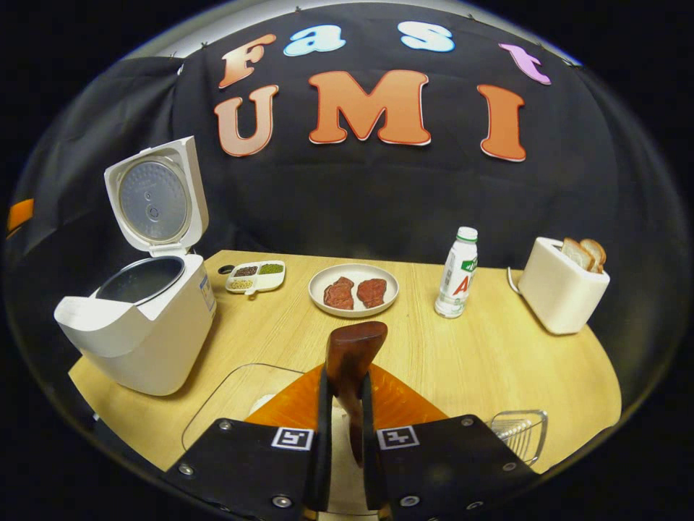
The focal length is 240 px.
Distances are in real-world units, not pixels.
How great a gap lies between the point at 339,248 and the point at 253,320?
0.415m

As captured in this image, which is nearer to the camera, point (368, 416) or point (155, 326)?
point (368, 416)

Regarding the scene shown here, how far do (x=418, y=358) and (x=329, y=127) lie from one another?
0.693 metres

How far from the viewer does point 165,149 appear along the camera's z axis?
25.0 cm

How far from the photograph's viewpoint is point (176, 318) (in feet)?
0.881

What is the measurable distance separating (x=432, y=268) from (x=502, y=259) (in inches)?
10.37

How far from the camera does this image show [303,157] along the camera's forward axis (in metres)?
0.645

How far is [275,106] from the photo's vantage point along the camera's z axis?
56.6cm

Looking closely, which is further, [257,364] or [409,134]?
[409,134]

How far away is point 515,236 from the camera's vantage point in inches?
23.17

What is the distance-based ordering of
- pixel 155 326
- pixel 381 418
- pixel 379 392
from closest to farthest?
1. pixel 381 418
2. pixel 379 392
3. pixel 155 326

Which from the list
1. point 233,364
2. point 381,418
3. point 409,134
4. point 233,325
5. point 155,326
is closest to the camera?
point 381,418

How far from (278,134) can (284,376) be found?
2.429ft

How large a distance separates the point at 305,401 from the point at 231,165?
86.1 cm

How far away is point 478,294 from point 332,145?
0.610m

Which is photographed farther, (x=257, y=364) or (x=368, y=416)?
(x=257, y=364)

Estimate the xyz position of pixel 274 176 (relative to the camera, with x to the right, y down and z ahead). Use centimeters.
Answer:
(-23.9, -31.8, 69.5)

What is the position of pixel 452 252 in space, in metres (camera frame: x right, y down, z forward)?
(0.193, -0.018, 0.393)

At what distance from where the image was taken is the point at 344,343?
9.9cm

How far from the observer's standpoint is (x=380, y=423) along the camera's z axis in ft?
0.242

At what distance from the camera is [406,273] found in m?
0.614

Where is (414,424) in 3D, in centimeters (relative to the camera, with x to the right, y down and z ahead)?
(2.9, 7.7, 7.0)

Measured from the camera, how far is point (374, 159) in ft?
1.980
